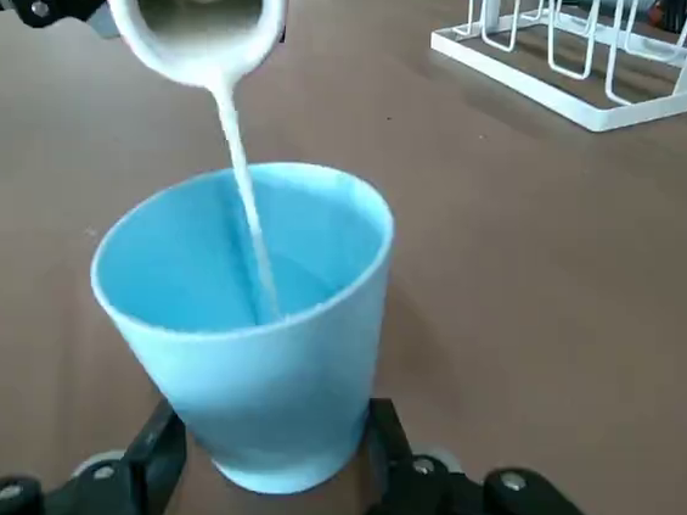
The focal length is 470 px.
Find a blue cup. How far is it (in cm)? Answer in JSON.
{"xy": [270, 392], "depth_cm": 10.5}
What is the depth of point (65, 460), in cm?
17.0
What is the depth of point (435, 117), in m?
0.353
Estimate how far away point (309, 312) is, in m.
0.095
